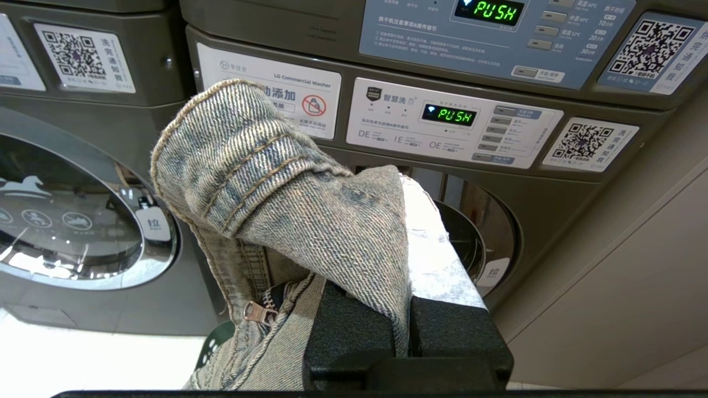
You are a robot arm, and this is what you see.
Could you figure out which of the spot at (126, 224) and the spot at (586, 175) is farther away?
The spot at (126, 224).
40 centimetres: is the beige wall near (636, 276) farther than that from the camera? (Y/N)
Y.
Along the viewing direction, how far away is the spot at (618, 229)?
67.0 centimetres.
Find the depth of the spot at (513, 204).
62.4 centimetres.
